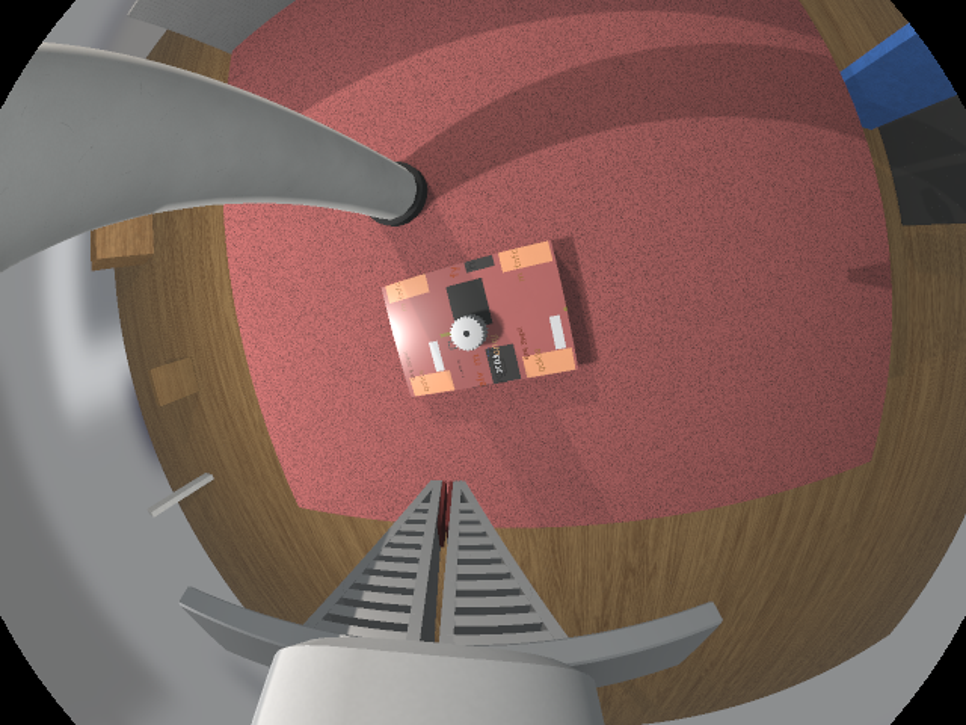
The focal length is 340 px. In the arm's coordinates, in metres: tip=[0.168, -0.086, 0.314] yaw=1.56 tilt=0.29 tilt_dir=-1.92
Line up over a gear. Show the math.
Gear: pixel (464, 336)
Spot straight below the gripper: (539, 333)
Gap right in the picture ≈ -0.084 m
Gap up in the picture ≈ -0.002 m
Picture right, in the arm's axes = (cos(yaw), sin(yaw)) = (cos(1.56), sin(1.56)) = (0.011, 1.000)
Picture up, in the arm's axes = (-sin(yaw), cos(yaw)) = (-1.000, 0.011)
Move = gap right × picture right + gap up × picture up = -0.084 × (0.011, 1.000) + (-0.002) × (-1.000, 0.011) = (0.001, -0.084) m
New position = tip + move = (0.168, -0.086) + (0.001, -0.084) = (0.169, -0.170) m
Length of the move = √(0.001² + (-0.084)²) = 0.084 m
Lined up already (within 0.02 m)? 0.084 ≥ 0.02, so no
